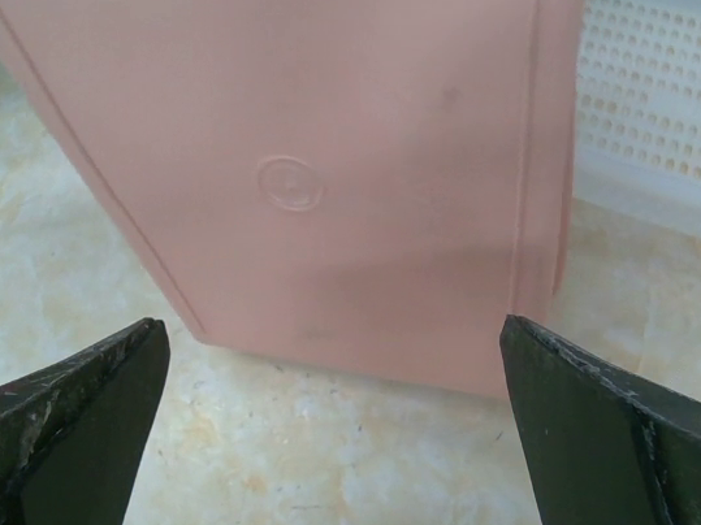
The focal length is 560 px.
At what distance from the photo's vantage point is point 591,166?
0.396 m

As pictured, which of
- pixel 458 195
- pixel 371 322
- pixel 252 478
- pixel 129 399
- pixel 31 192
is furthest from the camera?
pixel 31 192

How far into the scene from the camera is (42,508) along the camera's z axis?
0.285ft

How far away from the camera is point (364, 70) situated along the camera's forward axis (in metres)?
0.157

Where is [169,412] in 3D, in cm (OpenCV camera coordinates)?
(-11.5, 9.6, 35.9)

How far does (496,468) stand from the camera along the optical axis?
338 mm

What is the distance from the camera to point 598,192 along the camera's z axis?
0.390m

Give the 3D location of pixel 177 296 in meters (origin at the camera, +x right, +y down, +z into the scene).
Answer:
(-0.091, 0.018, 0.297)

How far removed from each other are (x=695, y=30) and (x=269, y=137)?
0.403 meters

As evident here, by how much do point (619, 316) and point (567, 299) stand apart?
34 mm

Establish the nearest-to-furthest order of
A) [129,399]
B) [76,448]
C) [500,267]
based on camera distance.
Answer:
[76,448] < [129,399] < [500,267]

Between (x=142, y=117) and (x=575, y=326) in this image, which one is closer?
(x=142, y=117)

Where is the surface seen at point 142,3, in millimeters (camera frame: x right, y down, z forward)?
(-59, -73, 157)

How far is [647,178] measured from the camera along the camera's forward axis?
0.392m

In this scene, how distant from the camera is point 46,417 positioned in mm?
88

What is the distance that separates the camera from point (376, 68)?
156 millimetres

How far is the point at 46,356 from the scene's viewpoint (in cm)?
37.5

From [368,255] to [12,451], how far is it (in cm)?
16.2

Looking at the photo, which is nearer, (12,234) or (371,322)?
(371,322)

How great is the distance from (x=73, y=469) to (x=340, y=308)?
7.10 inches

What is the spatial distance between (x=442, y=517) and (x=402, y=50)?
0.278m

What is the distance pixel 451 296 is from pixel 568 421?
0.134 metres

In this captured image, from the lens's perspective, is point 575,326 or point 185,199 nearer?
point 185,199
